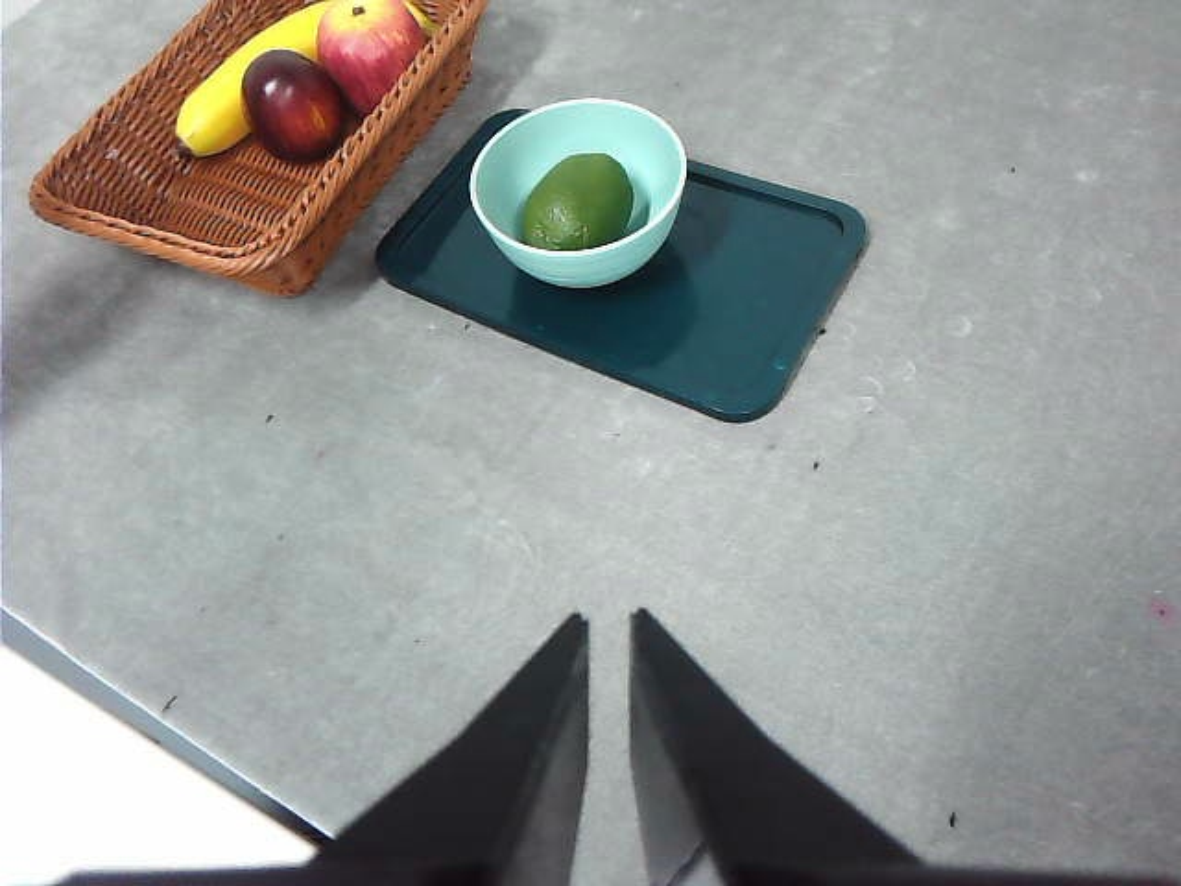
(1) Which is narrower when measured in real life, the round teal ceramic bowl at (644, 154) or the dark maroon round fruit at (292, 104)?
Solution: the dark maroon round fruit
(2) Horizontal position check: is the flat dark rectangular tray at (759, 296) right or left of the dark maroon round fruit at (292, 104) in the image?
Solution: right
(3) Considering only horizontal position, should the brown woven wicker basket at (167, 194) be moved right or left to be centred in the frame?
Solution: right
(4) Should the red-orange peach-like fruit at (369, 45) be slid right or left to be centred horizontally, assuming the camera doesn't move?
Solution: right
(5) For reaching the red-orange peach-like fruit at (369, 45), does the flat dark rectangular tray at (759, 296) go up or down in the picture?
Solution: up
(6) For the yellow banana to end up horizontally centred in the image, which way sideways does it need to move?
Solution: right
(7) Seen from the wrist camera, is moving the dull dark-green avocado toward the dark maroon round fruit at (292, 104) a move to the right or to the left?
Solution: left
